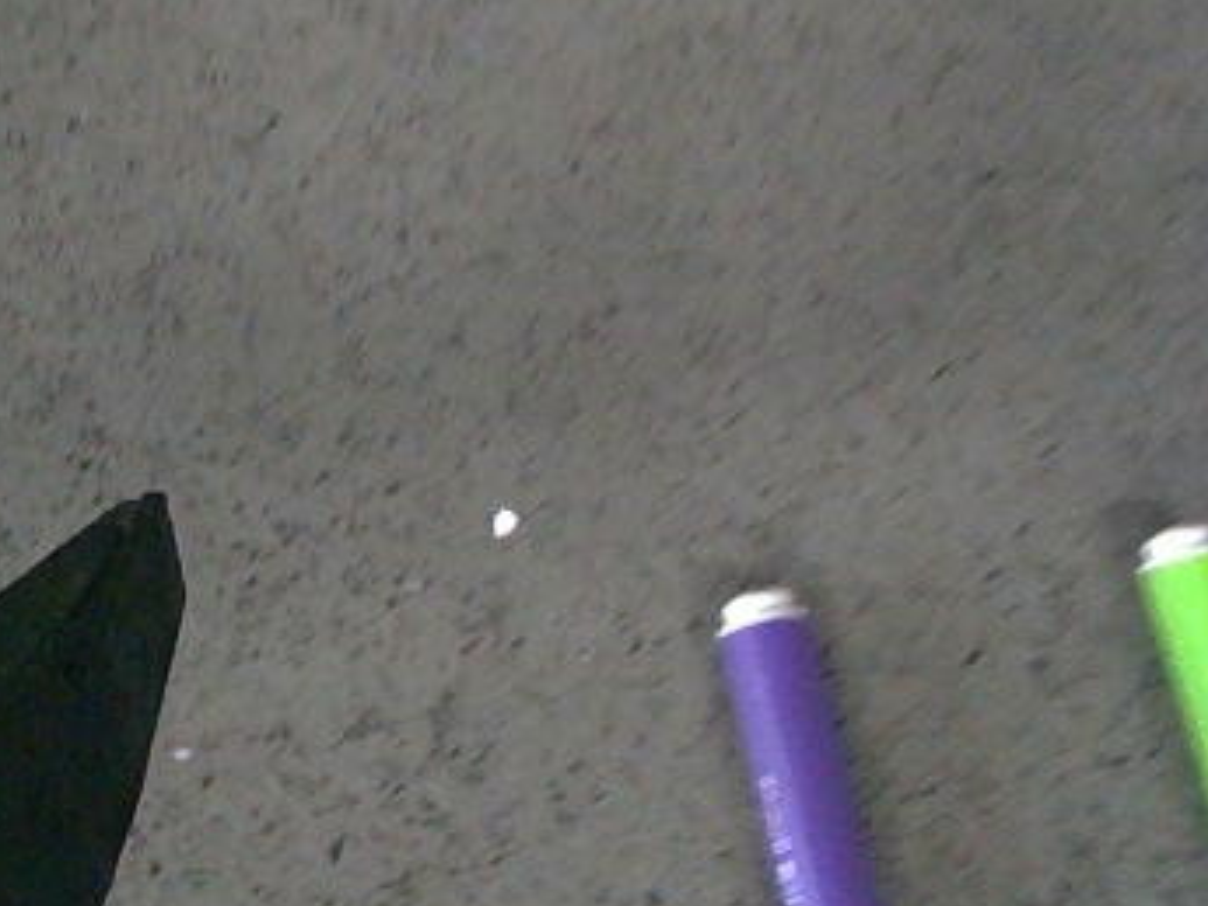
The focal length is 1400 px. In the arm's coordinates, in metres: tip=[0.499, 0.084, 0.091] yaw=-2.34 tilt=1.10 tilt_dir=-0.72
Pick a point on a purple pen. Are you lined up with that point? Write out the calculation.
Purple pen: at (772, 655)
Spot straight below the gripper: (723, 894)
Gap right in the picture ≈ 0.009 m
Gap up in the picture ≈ 0.034 m
Picture right, in the arm's axes = (cos(yaw), sin(yaw)) = (cos(-2.34), sin(-2.34)) = (-0.696, -0.718)
Picture up, in the arm's axes = (-sin(yaw), cos(yaw)) = (0.718, -0.696)
Move = gap right · picture right + gap up · picture up = 0.009 · (-0.696, -0.718) + 0.034 · (0.718, -0.696) = (0.018, -0.030) m
New position = tip + move = (0.499, 0.084) + (0.018, -0.030) = (0.517, 0.054) m
Length of the move = √(0.018² + (-0.030)²) = 0.035 m
Lined up (within 0.02 m)? 0.035 ≥ 0.02, so no
